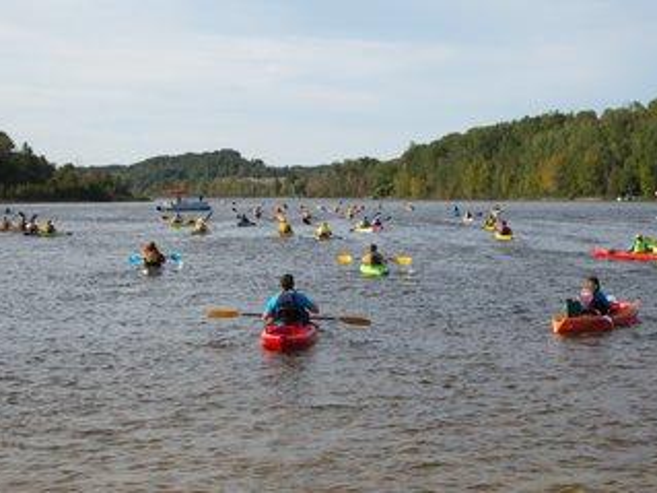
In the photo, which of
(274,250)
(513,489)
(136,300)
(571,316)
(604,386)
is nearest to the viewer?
(513,489)

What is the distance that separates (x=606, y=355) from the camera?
88.3ft

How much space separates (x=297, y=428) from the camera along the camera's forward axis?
19468 millimetres

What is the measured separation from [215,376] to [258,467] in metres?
7.76

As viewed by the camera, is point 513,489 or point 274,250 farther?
point 274,250

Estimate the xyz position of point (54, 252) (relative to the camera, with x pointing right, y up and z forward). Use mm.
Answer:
(-16015, -363, 70177)

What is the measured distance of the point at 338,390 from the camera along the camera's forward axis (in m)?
22.9

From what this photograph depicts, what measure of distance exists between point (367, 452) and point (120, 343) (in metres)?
13.3

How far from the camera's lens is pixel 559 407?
68.9 feet

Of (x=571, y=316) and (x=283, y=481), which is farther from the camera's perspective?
(x=571, y=316)

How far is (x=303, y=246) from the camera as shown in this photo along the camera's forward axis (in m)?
76.9

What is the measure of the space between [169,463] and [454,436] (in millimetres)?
4562

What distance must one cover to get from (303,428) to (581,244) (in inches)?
2387

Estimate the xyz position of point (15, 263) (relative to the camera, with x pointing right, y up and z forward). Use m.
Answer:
(-15.84, -0.84, 60.79)

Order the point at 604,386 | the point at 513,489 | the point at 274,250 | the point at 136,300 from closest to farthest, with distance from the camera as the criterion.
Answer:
the point at 513,489, the point at 604,386, the point at 136,300, the point at 274,250

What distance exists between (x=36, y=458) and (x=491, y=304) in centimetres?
2368

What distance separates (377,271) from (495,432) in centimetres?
3095

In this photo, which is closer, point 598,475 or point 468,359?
point 598,475

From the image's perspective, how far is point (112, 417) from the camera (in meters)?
20.2

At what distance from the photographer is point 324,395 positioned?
22.4 m

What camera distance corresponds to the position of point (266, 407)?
69.5 ft

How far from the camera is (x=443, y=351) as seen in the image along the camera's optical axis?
27.9 m

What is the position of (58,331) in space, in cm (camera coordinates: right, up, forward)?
(-726, -227, 3228)
